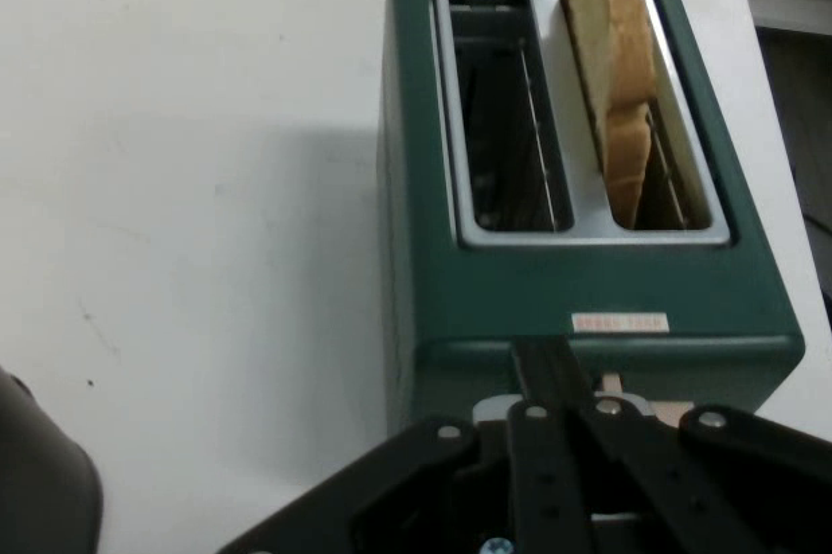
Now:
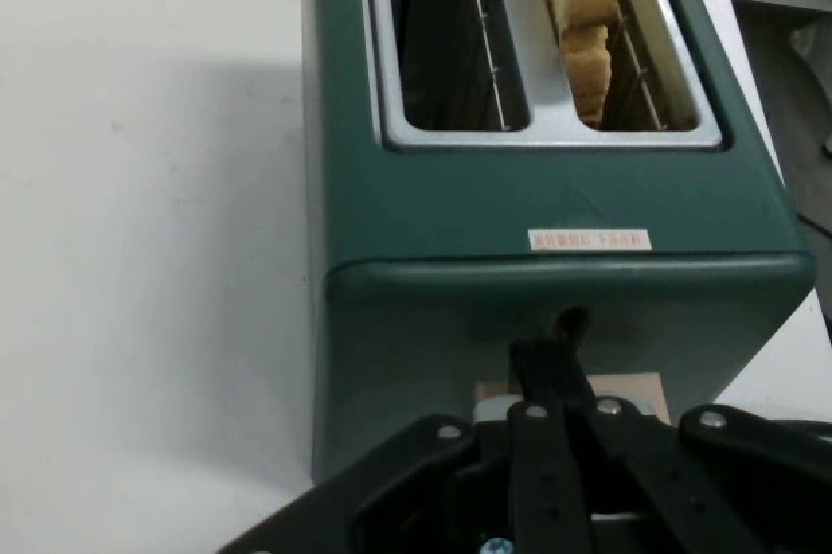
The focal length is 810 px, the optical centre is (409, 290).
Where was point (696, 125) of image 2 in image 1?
[710, 224]
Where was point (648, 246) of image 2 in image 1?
[666, 328]
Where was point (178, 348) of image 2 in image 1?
[274, 384]
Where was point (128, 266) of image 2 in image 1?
[231, 313]
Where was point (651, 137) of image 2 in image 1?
[672, 235]
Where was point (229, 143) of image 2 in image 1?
[313, 202]
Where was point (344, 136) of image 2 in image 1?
[427, 237]
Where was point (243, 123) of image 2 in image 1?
[325, 184]
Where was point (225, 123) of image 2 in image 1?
[309, 184]
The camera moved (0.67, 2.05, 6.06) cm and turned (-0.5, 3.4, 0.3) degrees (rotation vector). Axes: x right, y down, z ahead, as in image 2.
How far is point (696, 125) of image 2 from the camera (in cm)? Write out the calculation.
Match in image 1: (710, 224)
Lens distortion: small
Without the rotation = (710, 224) rotated by (0.5, -3.4, -0.3) degrees = (656, 217)
Disparity in y = 217 - 125 = 92 px
Pixels from centre = 217 - 290 = -73 px
Depth = (focal length × move down - pixels from centre × move ahead) / disparity = (810 × 2.05 - (-73) × 6.06) / 92 = (1660.5 - (-442.38)) / 92 = 2102.88 / 92 = 22.9 cm
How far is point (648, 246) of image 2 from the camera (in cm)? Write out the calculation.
Match in image 1: (666, 328)
Lens distortion: small
Without the rotation = (666, 328) rotated by (0.5, -3.4, -0.3) degrees = (614, 319)
Disparity in y = 319 - 246 = 73 px
Pixels from centre = 319 - 290 = 29 px
Depth = (focal length × move down - pixels from centre × move ahead) / disparity = (810 × 2.05 - 29 × 6.06) / 73 = (1660.5 - 175.74) / 73 = 1484.76 / 73 = 20.3 cm
